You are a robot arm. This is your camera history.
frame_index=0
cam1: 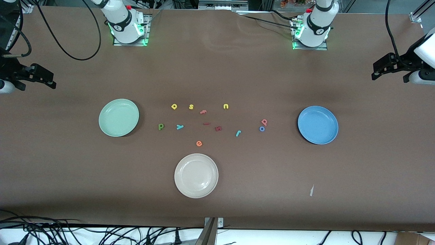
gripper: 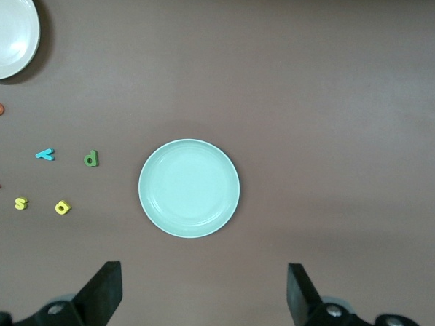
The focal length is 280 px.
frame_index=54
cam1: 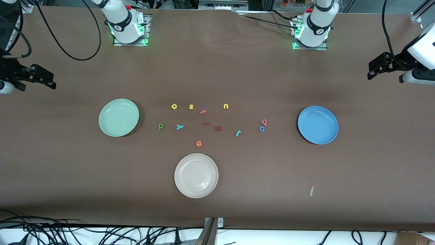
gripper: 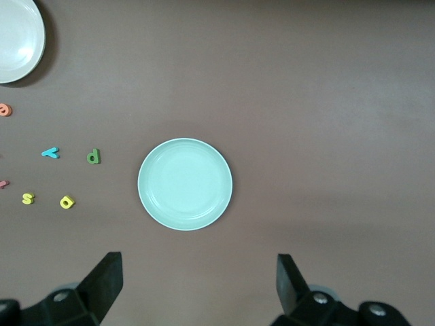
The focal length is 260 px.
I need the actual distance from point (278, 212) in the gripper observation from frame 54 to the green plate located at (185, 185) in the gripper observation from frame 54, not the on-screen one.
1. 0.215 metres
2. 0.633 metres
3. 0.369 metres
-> 1.
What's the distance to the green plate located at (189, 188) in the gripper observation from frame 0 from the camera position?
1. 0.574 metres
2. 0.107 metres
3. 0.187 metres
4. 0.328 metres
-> 1.
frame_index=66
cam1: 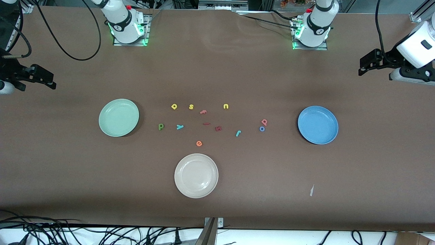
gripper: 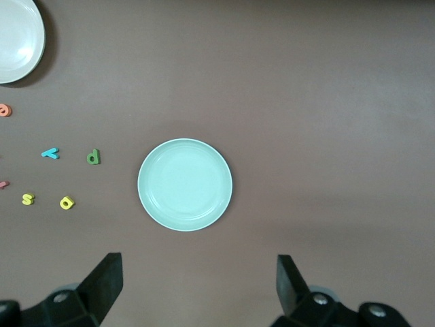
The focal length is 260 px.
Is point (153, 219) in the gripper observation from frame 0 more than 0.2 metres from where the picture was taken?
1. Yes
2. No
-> 1.
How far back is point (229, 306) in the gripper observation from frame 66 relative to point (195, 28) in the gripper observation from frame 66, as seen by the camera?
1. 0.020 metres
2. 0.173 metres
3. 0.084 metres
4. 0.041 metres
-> 3.
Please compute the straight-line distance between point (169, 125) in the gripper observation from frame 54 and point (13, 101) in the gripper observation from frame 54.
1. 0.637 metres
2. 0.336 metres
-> 2.
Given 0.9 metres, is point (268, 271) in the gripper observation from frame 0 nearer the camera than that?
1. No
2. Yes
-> 2.
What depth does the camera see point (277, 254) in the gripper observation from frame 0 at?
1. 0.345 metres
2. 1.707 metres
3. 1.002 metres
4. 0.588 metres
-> 4.
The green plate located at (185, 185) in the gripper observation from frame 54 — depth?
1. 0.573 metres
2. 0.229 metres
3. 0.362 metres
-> 1.
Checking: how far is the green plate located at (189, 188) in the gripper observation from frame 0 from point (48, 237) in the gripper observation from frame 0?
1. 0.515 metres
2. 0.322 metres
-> 2.
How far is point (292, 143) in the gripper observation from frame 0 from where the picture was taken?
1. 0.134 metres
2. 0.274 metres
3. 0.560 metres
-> 3.
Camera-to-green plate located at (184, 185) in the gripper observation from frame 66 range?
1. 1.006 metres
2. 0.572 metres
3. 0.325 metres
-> 2.
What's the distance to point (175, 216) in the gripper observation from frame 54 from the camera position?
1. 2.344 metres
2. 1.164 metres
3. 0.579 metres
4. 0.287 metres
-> 3.
